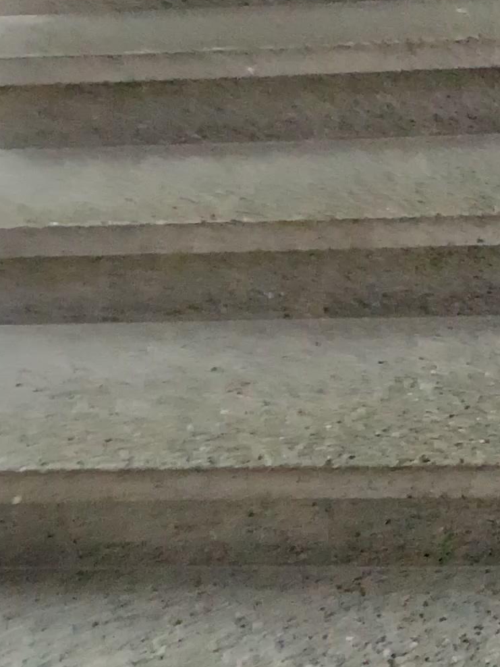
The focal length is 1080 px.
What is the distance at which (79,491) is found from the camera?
1.19 meters

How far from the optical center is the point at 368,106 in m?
1.64

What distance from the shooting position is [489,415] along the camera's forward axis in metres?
1.24

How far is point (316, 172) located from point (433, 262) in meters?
0.20

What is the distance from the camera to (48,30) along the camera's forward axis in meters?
1.75

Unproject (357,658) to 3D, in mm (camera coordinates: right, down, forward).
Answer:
(109, 329, 1149)

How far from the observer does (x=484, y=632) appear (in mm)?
1174

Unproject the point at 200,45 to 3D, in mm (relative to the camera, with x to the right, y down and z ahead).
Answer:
(-78, -458, 1683)

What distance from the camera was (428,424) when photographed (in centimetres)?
123

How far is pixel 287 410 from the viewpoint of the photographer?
1.27 metres

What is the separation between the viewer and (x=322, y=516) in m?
1.26

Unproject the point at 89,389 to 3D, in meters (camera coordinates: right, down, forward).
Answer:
(-0.20, 0.07, 1.33)

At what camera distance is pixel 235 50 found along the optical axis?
167 cm
